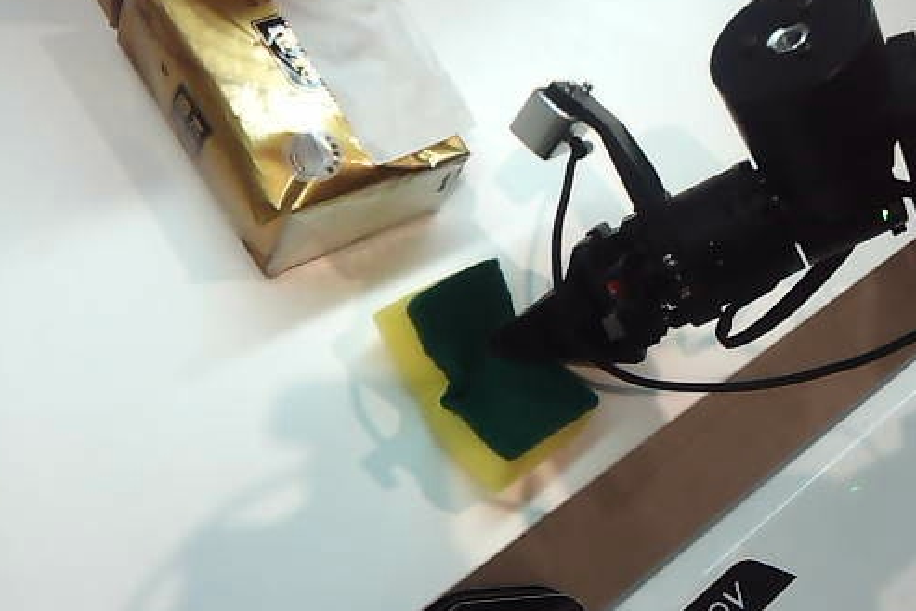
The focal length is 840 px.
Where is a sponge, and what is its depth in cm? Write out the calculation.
Location: (498, 413)
Opposite edges: (422, 290), (545, 457)
Size in pixels = sqrt((545 - 422)^2 + (457 - 290)^2) = 207 px
Actual size: about 10.4 cm
Depth = focal length * actual size / size in pixels = 840 * 10.4 / 207 = 42.2 cm
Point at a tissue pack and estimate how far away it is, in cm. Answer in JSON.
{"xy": [248, 104], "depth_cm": 35.9}
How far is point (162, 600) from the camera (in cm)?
33.0
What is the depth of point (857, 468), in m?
0.518
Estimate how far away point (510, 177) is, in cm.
47.9
